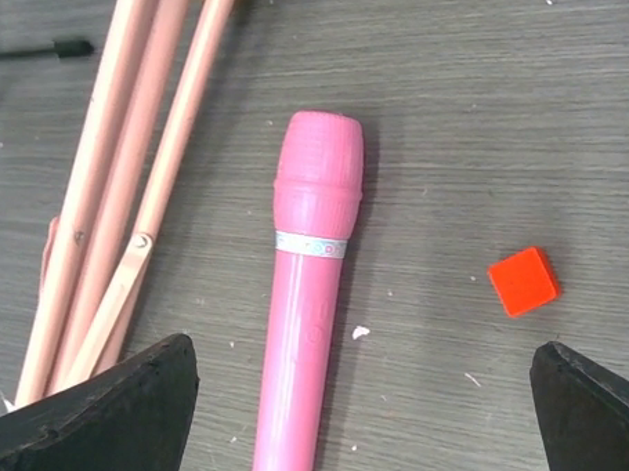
Q1. On the horizontal interval spanning the centers of the red block at pixel 523,281 and the pink mic, which end, right or left, is the pink mic at?
A1. left

Q2. To slide the pink mic horizontally in the image until it touches the red block at pixel 523,281, which way does the pink mic move, left or right?
A2. right

